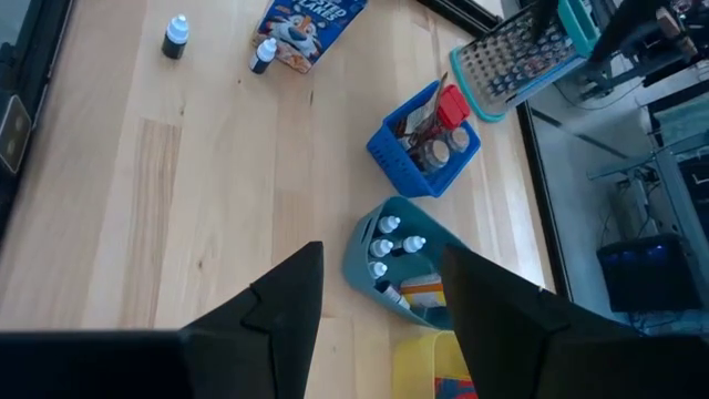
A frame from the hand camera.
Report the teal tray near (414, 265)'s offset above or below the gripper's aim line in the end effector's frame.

down by 18.0 centimetres

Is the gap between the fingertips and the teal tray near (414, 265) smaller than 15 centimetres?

no

